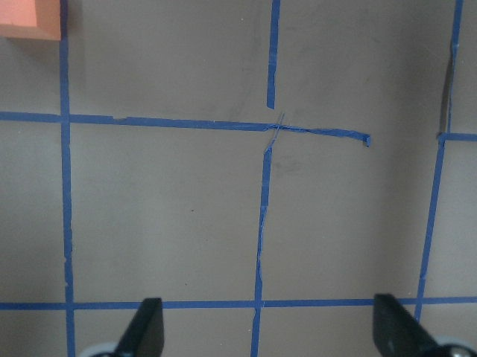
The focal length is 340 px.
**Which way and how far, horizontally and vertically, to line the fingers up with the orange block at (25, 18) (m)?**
0.225 m left, 0.199 m up

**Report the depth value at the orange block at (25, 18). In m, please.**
about 0.338 m

